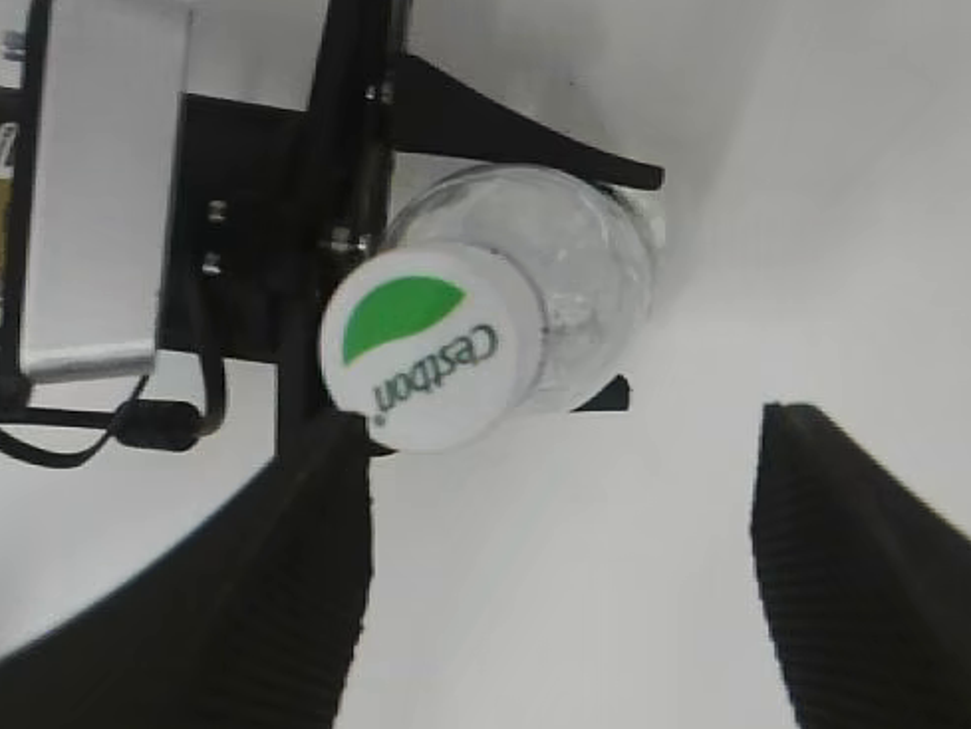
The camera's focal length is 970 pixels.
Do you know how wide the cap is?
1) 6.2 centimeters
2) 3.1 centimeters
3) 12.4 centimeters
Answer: 2
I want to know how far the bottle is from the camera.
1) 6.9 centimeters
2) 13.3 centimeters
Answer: 2
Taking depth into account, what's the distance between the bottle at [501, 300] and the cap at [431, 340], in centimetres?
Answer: 1.1 centimeters
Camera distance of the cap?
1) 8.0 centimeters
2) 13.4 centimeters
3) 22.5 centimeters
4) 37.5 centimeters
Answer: 2
